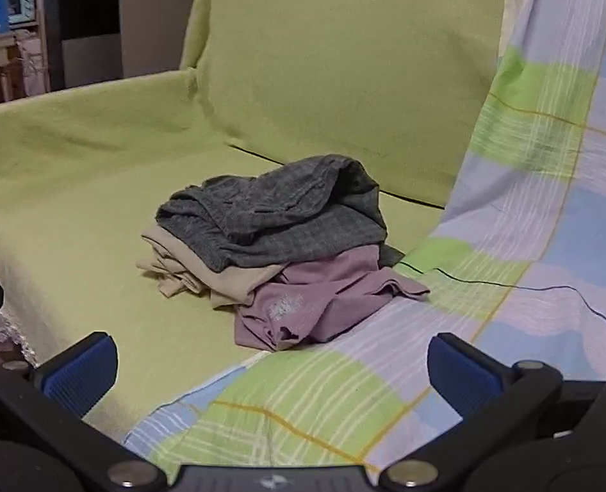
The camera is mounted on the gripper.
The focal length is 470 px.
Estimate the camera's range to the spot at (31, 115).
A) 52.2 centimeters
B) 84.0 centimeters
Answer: B
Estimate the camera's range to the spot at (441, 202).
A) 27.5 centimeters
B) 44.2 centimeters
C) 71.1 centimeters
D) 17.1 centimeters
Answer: C
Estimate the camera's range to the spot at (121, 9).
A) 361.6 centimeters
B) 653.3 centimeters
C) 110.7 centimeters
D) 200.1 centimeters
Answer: D
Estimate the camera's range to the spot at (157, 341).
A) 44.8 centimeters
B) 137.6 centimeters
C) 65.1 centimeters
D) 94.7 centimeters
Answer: A
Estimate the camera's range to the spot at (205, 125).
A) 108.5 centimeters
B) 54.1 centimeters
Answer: A
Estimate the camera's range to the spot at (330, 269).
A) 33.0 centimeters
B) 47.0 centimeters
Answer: B
